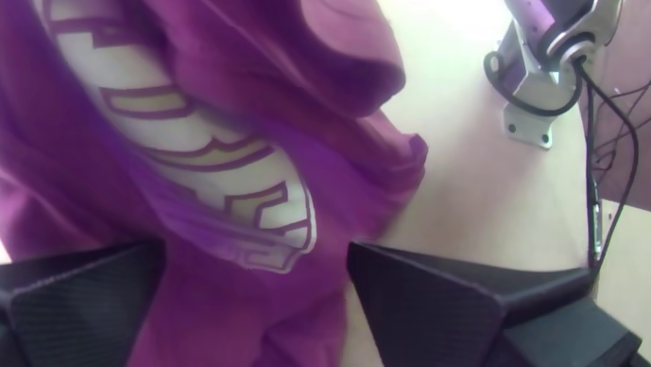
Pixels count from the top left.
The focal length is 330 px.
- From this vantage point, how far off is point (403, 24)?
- 0.291 m
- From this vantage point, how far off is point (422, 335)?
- 0.072 m
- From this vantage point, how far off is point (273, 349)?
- 0.192 m
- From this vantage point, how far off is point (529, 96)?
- 0.224 m
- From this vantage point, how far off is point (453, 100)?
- 0.263 m
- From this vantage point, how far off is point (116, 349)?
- 0.065 m
